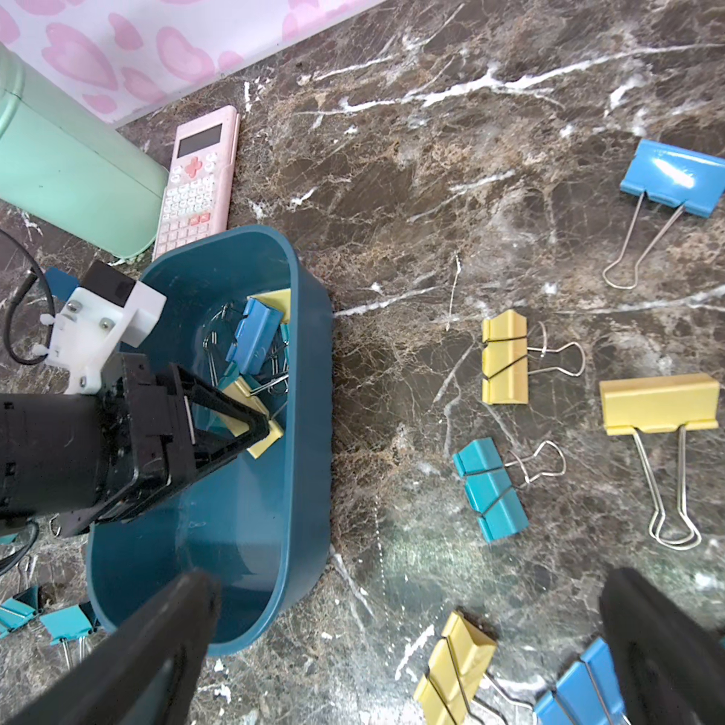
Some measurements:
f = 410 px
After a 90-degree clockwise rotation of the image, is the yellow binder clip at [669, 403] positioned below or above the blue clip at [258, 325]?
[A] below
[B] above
[A] below
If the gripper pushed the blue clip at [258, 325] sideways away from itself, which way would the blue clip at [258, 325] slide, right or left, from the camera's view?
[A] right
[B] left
[B] left
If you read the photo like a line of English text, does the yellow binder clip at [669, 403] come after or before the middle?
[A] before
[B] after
[B] after
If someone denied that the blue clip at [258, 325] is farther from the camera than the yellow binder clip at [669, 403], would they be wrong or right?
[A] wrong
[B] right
[A] wrong
